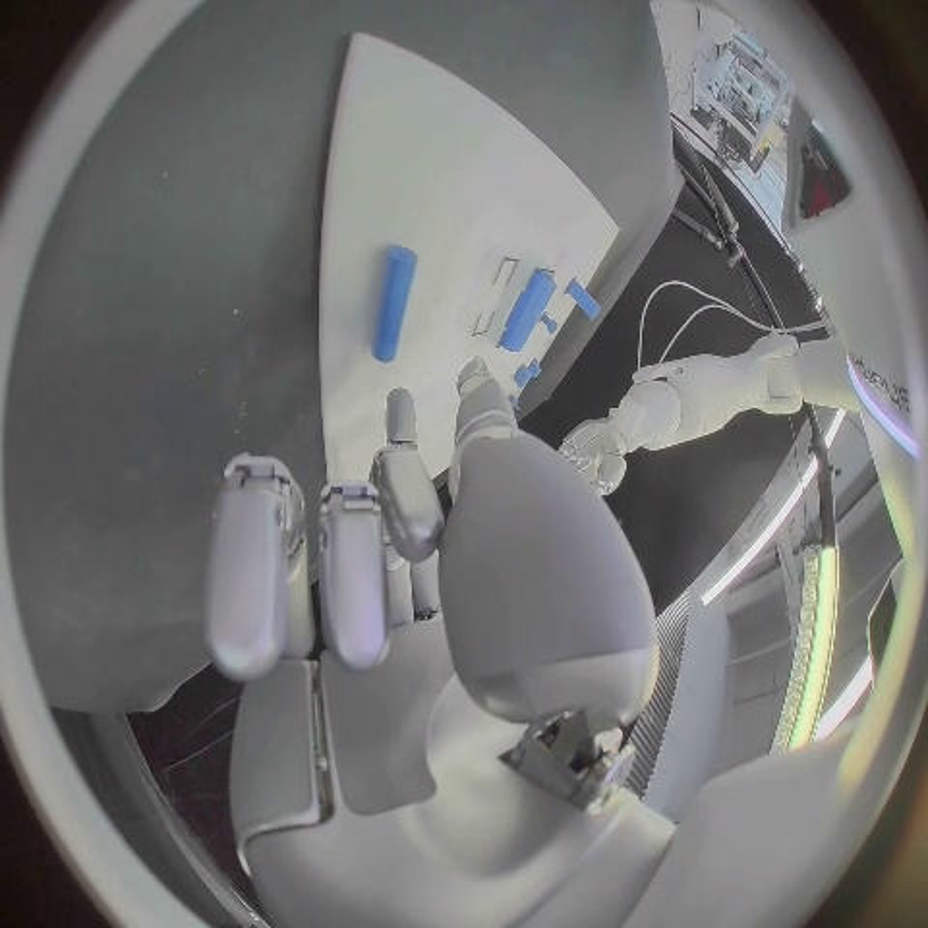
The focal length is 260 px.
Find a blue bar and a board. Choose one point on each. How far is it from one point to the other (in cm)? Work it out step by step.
Blue bar: pixel (395, 302), depth ≈ 11.3 cm
Board: pixel (387, 194), depth ≈ 8.4 cm
Difference in the image plane ≈ 2.8 cm
Depth difference = 11.3 - 8.4 = 2.9 cm
Straight-line distance = sqrt(difference in the image plane^2 + depth difference^2) = sqrt(2.8^2 + 2.9^2) = 4.0 cm
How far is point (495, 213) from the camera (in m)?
0.130
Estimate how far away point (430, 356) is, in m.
0.191
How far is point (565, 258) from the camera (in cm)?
22.2
